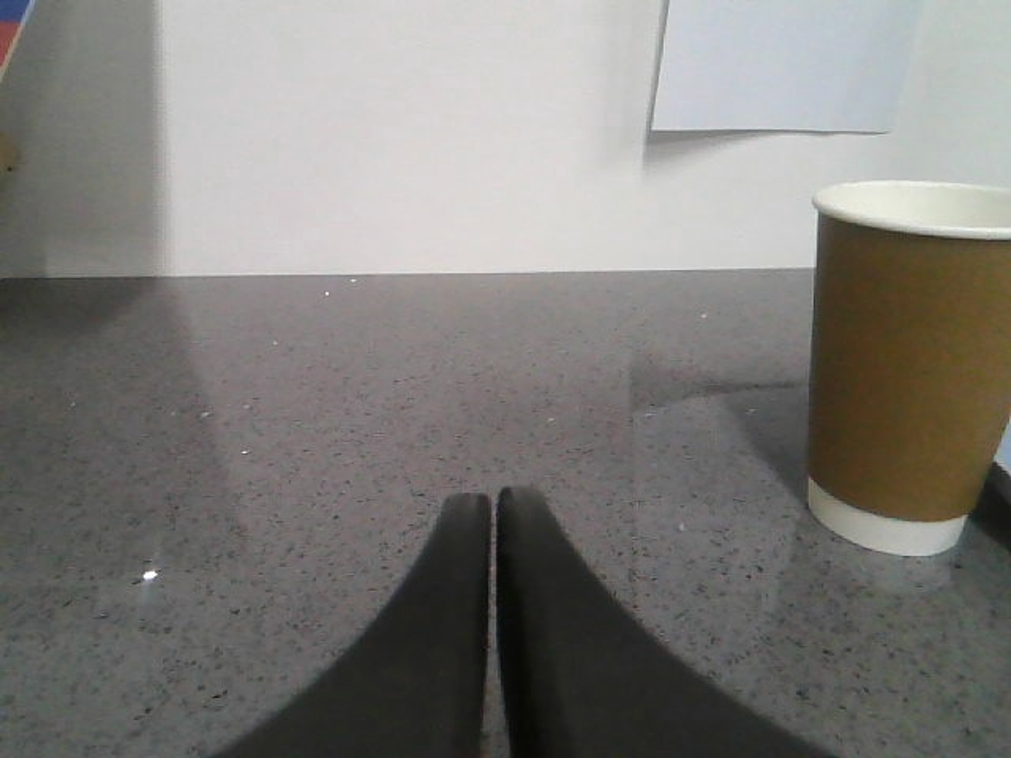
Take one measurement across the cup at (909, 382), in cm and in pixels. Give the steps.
True size ≈ 14.8 cm
Edge pixels: (905, 556), (915, 182)
Size in pixels = √((915 − 905)² + (556 − 182)²) = 374 px
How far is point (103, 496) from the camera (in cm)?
32.3
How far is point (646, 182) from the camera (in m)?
0.643
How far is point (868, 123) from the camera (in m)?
0.629
